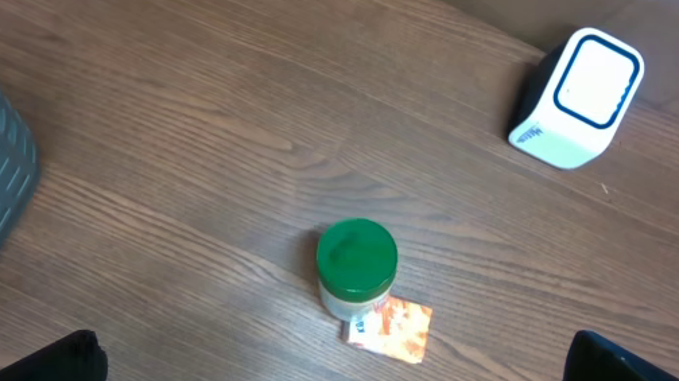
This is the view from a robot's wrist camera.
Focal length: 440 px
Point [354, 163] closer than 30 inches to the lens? yes
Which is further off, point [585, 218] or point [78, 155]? point [585, 218]
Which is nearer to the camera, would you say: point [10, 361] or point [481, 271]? point [10, 361]
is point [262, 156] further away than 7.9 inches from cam yes
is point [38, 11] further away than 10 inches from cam yes
